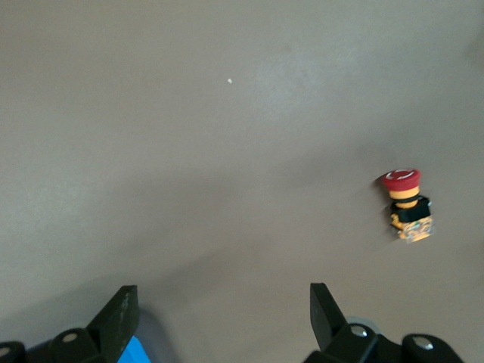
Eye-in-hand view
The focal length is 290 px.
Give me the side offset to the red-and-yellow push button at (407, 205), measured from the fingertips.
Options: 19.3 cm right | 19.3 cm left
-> 19.3 cm right
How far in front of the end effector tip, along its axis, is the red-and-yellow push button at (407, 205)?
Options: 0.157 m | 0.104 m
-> 0.157 m
